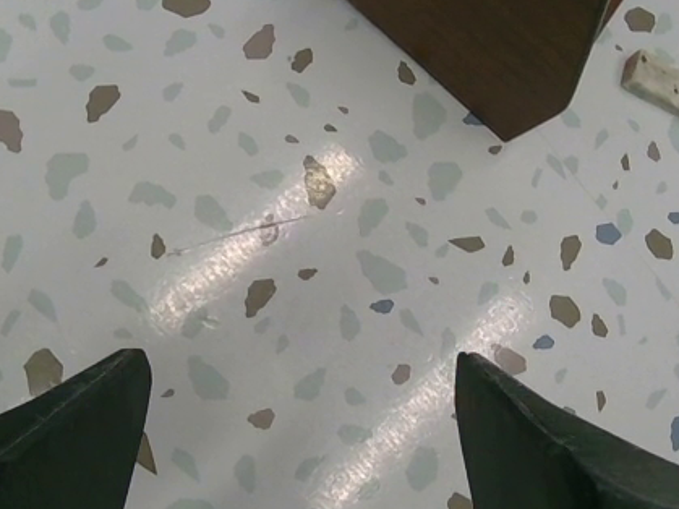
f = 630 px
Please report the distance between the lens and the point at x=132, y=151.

About 27.0 centimeters

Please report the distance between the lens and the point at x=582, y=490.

About 7.6 centimeters

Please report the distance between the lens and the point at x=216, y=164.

About 27.9 centimeters

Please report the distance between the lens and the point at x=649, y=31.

About 36.0 centimeters

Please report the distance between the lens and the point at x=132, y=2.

About 28.0 centimeters

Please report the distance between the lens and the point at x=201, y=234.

About 27.3 centimeters

